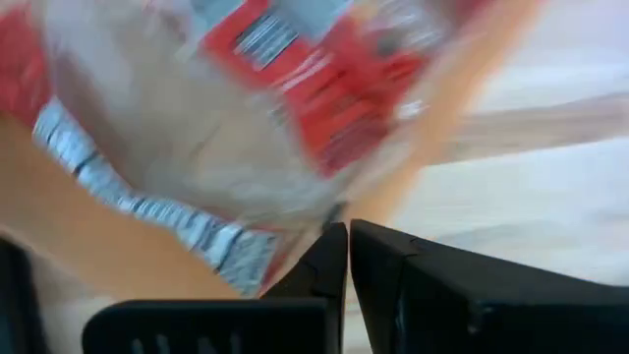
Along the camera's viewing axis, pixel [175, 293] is 18cm out.
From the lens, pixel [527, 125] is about 22cm away.
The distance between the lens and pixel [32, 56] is 15cm.
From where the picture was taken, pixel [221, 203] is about 18cm away.
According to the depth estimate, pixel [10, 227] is 16cm from the camera.
